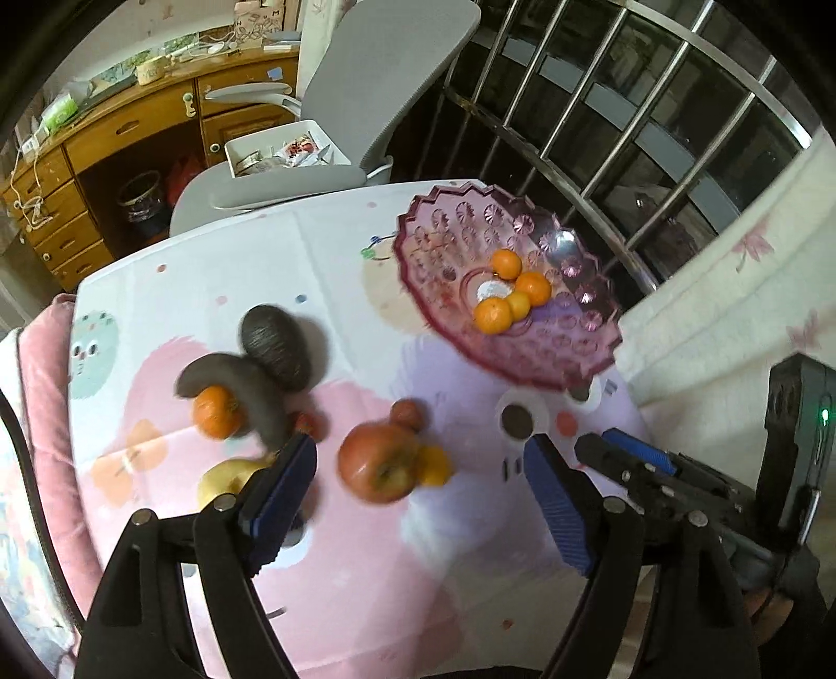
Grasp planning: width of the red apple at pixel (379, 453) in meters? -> 0.060 meters
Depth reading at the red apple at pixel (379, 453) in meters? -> 0.217 meters
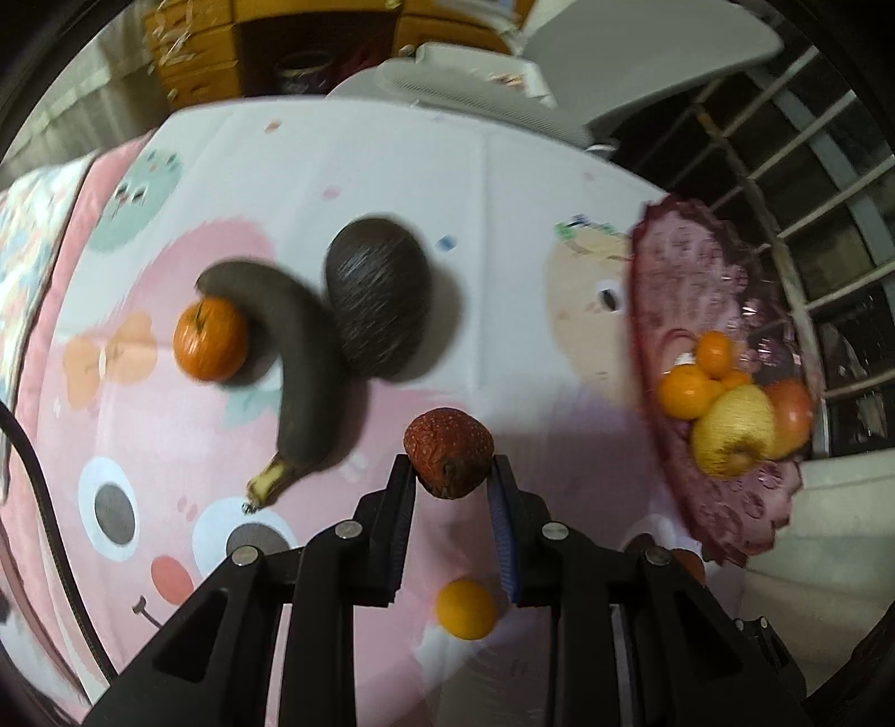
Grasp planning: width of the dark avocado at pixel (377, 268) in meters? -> 0.049 meters
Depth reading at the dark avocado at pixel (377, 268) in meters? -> 0.144 meters
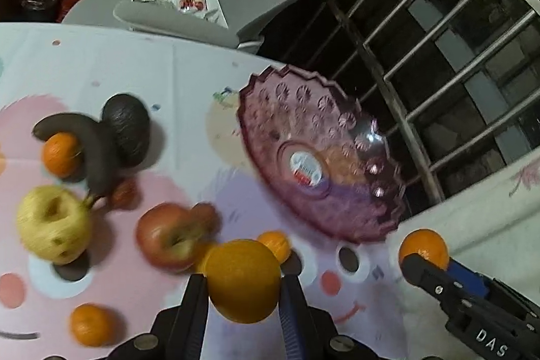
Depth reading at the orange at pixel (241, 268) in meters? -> 0.118 meters
